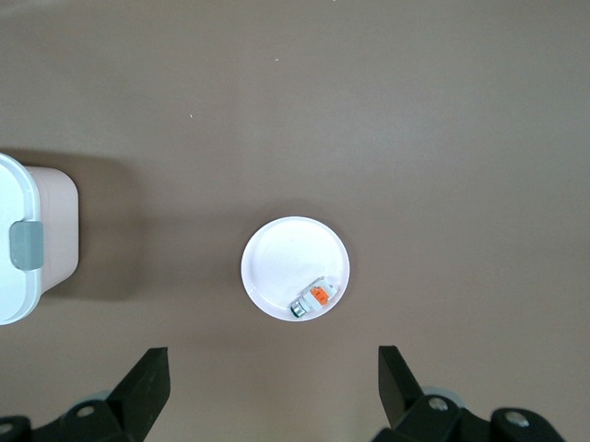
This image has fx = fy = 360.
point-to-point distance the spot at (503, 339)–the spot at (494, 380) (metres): 0.082
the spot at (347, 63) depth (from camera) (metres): 0.575
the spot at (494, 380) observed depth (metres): 0.650
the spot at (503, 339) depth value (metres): 0.638
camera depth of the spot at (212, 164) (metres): 0.602
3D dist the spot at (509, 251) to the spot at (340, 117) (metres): 0.373
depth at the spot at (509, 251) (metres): 0.615
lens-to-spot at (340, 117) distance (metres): 0.588
